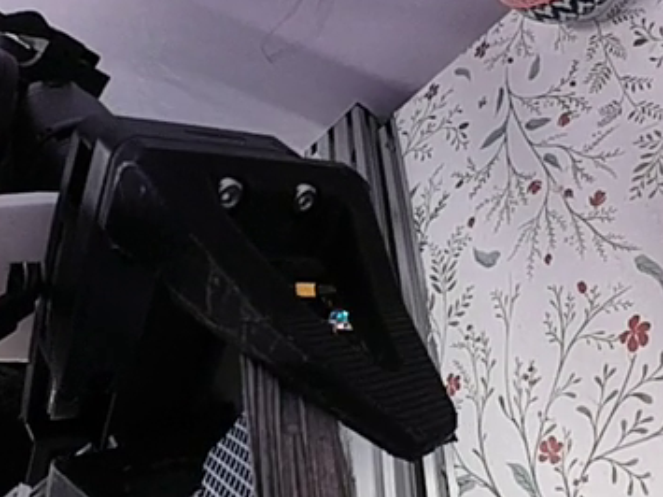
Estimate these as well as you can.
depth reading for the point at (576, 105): 42.5 centimetres.
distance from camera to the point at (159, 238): 11.9 centimetres.
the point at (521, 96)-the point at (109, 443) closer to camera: The point at (109, 443).
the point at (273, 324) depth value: 10.9 centimetres.
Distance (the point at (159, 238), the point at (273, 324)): 2.9 centimetres.
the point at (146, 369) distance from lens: 16.2 centimetres.
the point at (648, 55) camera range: 38.7 centimetres.
